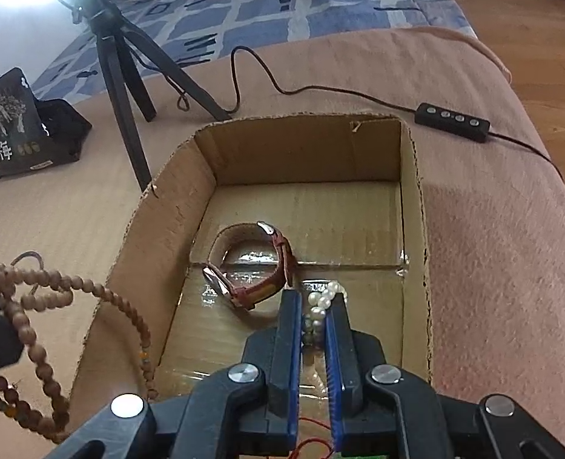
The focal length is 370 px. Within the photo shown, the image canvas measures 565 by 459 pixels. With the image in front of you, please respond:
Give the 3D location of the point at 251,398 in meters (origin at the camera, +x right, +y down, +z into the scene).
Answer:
(-0.007, 0.038, 0.077)

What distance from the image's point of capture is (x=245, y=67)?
444 millimetres

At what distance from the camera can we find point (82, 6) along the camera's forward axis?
0.258 meters

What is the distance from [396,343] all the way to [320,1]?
0.599m

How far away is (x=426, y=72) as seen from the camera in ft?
1.167

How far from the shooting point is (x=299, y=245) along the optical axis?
25.8cm

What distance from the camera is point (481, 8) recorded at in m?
1.080

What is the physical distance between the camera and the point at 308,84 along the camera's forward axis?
1.272ft

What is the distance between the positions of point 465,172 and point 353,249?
0.118 meters

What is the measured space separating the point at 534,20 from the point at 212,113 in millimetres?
1322

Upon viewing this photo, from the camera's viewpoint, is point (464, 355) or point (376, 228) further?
point (376, 228)

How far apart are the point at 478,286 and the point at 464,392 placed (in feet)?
0.232

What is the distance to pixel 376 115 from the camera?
234 mm

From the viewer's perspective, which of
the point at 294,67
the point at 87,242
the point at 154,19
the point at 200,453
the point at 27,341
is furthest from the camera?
the point at 154,19

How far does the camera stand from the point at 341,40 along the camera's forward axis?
42.7cm

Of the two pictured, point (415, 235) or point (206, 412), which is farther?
point (415, 235)

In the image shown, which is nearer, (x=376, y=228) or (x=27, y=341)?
(x=27, y=341)

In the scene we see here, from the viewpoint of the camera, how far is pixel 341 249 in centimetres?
24.8

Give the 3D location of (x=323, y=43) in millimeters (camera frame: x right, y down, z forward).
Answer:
(51, -237, 432)

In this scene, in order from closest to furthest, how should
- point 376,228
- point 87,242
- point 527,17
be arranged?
point 376,228 < point 87,242 < point 527,17

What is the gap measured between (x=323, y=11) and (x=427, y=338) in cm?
56.8

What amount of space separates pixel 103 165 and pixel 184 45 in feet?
1.039

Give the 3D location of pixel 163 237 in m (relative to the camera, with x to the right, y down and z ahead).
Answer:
(-0.084, 0.006, 0.253)
